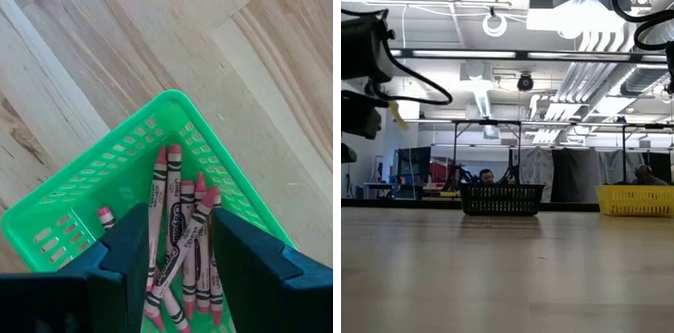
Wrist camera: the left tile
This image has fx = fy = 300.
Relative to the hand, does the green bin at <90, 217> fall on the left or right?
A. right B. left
B
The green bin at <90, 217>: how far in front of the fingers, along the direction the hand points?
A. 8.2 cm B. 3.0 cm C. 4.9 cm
A
